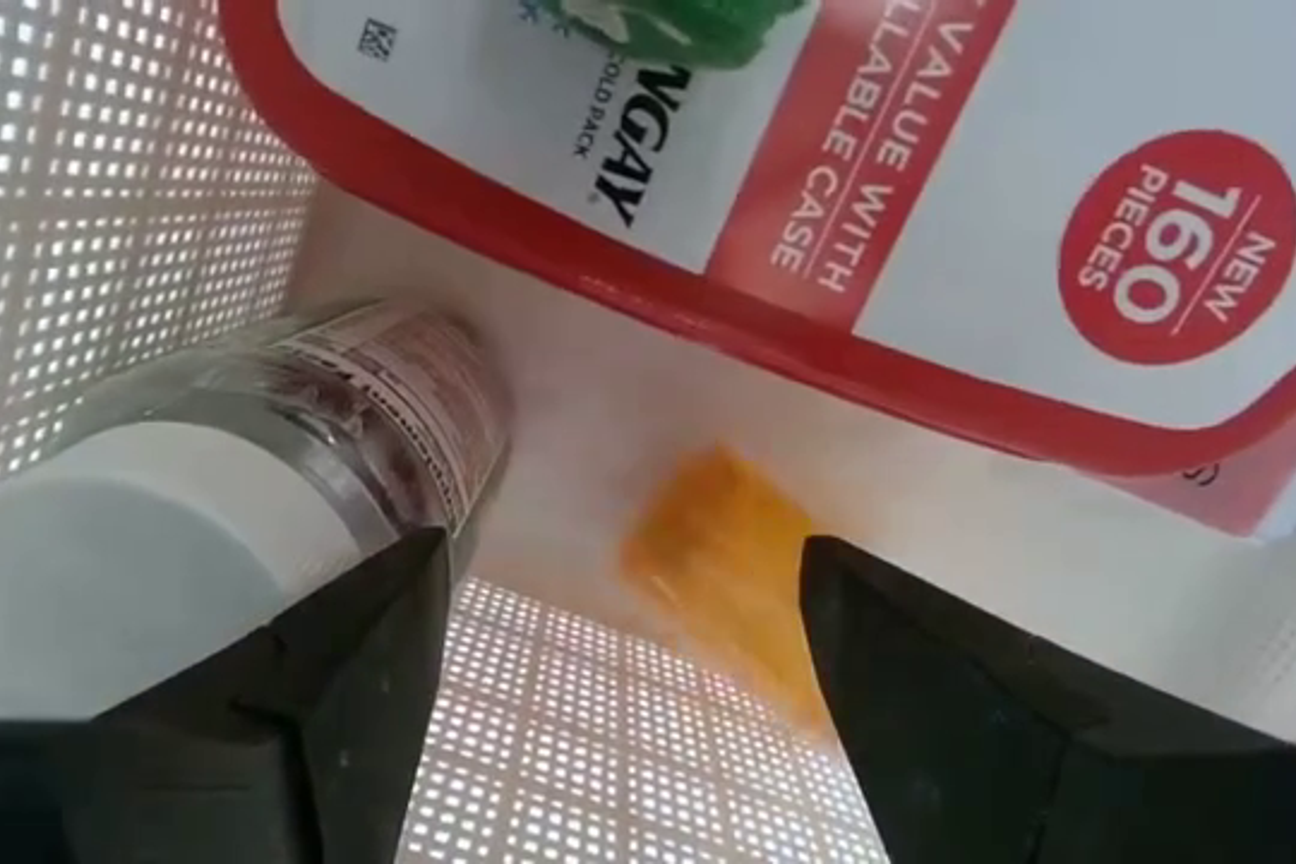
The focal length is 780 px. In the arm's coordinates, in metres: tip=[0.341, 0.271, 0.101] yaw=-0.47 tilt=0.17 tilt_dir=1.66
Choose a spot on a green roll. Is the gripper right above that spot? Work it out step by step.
Green roll: pixel (670, 37)
Spot straight below the gripper: (640, 446)
Offset right in the image: about 0.002 m
Offset up in the image: about 0.067 m
Image right, in the arm's axes = (cos(yaw), sin(yaw)) = (cos(-0.47), sin(-0.47)) = (0.892, -0.453)
Image up, in the arm's axes = (-sin(yaw), cos(yaw)) = (0.453, 0.892)
Move = offset right * image right + offset up * image up = 0.002 * (0.892, -0.453) + 0.067 * (0.453, 0.892) = (0.032, 0.059) m
New position = tip + move = (0.341, 0.271) + (0.032, 0.059) = (0.373, 0.330) m
Length of the move = sqrt(0.032^2 + 0.059^2) = 0.067 m
Lined up (within 0.02 m)? 0.067 >= 0.02, so no
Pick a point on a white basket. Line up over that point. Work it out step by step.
White basket: pixel (51, 193)
Spot straight below the gripper: (640, 446)
Offset right in the image: about -0.080 m
Offset up in the image: about 0.052 m
Image right, in the arm's axes = (cos(yaw), sin(yaw)) = (cos(-0.47), sin(-0.47)) = (0.892, -0.453)
Image up, in the arm's axes = (-sin(yaw), cos(yaw)) = (0.453, 0.892)
Move = offset right * image right + offset up * image up = -0.080 * (0.892, -0.453) + 0.052 * (0.453, 0.892) = (-0.048, 0.083) m
New position = tip + move = (0.341, 0.271) + (-0.048, 0.083) = (0.293, 0.354) m
Length of the move = sqrt((-0.048)^2 + 0.083^2) = 0.096 m
Lined up before moving (within 0.02 m)? 0.096 >= 0.02, so no
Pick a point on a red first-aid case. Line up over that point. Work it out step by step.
Red first-aid case: pixel (970, 212)
Spot straight below the gripper: (640, 446)
Offset right in the image: about 0.039 m
Offset up in the image: about 0.049 m
Image right, in the arm's axes = (cos(yaw), sin(yaw)) = (cos(-0.47), sin(-0.47)) = (0.892, -0.453)
Image up, in the arm's axes = (-sin(yaw), cos(yaw)) = (0.453, 0.892)
Move = offset right * image right + offset up * image up = 0.039 * (0.892, -0.453) + 0.049 * (0.453, 0.892) = (0.057, 0.026) m
New position = tip + move = (0.341, 0.271) + (0.057, 0.026) = (0.398, 0.297) m
Length of the move = sqrt(0.057^2 + 0.026^2) = 0.063 m
Lined up before moving (within 0.02 m)? 0.063 >= 0.02, so no
